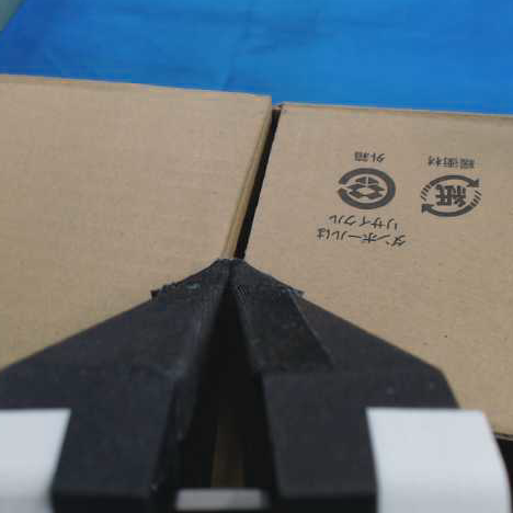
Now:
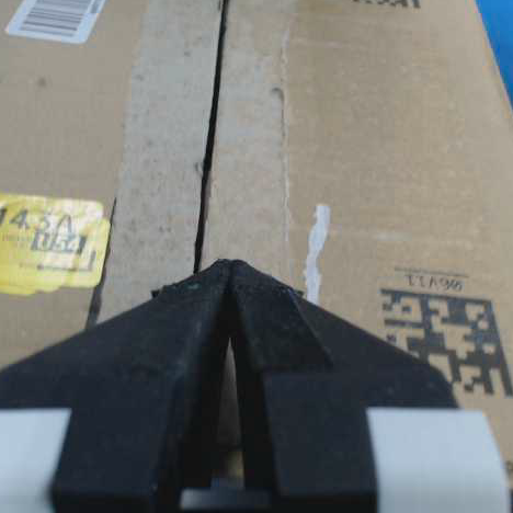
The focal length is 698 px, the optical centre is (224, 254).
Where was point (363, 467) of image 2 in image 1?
on the gripper
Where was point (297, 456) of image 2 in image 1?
on the gripper
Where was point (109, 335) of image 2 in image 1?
on the gripper
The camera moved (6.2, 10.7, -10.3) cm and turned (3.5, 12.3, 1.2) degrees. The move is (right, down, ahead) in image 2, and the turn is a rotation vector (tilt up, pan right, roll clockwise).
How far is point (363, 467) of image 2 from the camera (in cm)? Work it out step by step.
Same point in image 1: it moves with the camera, so can't triangulate
Depth ≈ 6.5 cm
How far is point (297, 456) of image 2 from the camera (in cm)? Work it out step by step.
Same point in image 1: it moves with the camera, so can't triangulate
Depth ≈ 6.6 cm
